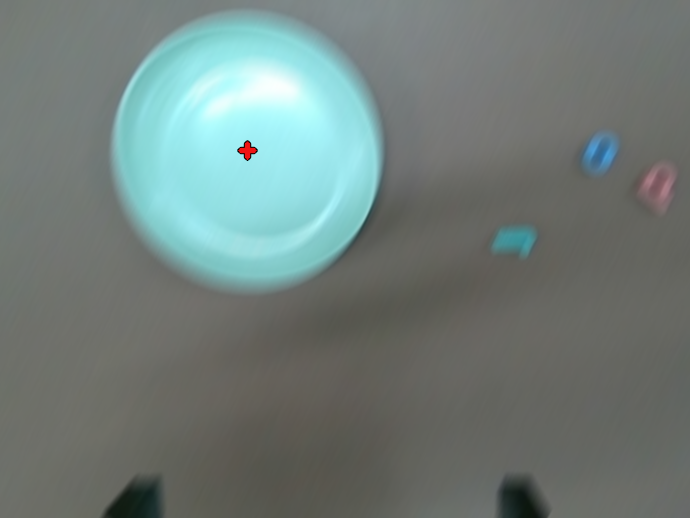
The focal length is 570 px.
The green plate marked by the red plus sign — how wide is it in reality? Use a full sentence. The real-world width of the green plate marked by the red plus sign is close to 20 centimeters.
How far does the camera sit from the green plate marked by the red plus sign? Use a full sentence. The green plate marked by the red plus sign sits 44 centimeters from the camera.
